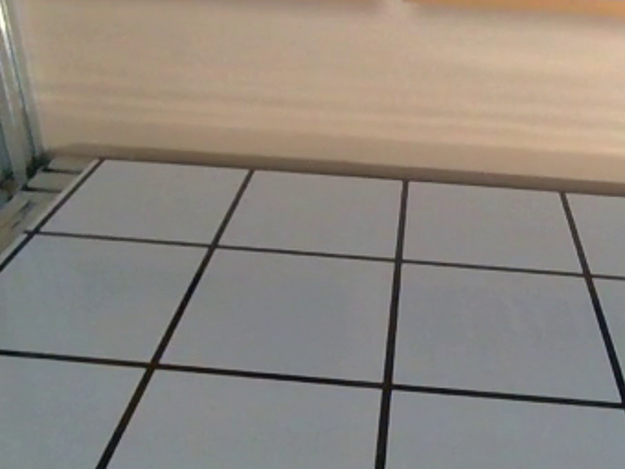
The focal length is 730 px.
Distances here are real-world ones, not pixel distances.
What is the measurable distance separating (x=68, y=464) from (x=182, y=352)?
0.071m

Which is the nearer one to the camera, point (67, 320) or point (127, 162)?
point (67, 320)

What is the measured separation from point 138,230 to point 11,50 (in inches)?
6.99

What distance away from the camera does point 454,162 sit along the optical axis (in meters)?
0.495

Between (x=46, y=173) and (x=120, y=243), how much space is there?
135 millimetres

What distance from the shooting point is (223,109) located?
50.4cm

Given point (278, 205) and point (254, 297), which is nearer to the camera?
point (254, 297)

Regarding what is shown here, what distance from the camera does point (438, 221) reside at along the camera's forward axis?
1.378 feet

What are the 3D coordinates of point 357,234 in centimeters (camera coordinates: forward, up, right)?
(40.8, 0.0, 2.6)

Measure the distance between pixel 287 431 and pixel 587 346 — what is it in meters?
0.144

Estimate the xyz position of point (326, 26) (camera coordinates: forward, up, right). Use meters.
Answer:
(0.469, 0.130, 0.010)

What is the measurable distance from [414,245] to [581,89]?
164 mm

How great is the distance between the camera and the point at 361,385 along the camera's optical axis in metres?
0.299

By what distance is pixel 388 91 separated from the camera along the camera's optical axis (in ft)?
1.578

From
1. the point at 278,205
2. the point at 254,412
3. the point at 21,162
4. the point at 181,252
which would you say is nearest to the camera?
the point at 254,412

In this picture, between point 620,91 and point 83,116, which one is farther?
point 83,116

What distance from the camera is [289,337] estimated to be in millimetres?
327

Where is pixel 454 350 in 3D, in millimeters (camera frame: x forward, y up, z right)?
(318, -52, 64)

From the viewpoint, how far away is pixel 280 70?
1.595ft

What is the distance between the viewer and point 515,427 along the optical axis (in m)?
0.276

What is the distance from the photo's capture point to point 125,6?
0.484 meters

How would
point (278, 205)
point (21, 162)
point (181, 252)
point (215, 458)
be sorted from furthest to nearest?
1. point (21, 162)
2. point (278, 205)
3. point (181, 252)
4. point (215, 458)

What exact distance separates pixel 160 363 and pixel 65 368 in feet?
0.128
